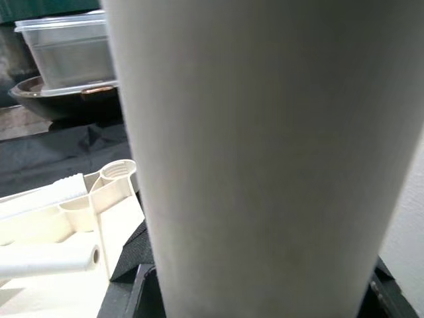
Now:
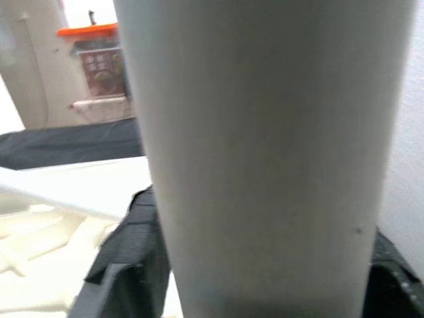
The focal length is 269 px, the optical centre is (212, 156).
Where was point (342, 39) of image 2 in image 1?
out of view
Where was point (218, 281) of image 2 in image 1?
out of view
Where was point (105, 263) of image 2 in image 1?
on the gripper
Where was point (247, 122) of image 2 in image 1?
out of view
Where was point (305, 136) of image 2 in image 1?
out of view
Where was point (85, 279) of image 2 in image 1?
on the gripper
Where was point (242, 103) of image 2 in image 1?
out of view
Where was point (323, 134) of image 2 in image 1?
out of view
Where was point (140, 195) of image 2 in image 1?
on the gripper
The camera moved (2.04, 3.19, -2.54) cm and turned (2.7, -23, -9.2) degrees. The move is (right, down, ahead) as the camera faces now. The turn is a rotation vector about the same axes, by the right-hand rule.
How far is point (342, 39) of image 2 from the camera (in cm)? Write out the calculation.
In image 1: out of view, so can't triangulate
Estimated depth ~ 3.7 cm
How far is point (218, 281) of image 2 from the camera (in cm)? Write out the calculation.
In image 1: out of view, so can't triangulate
Estimated depth ~ 5.6 cm
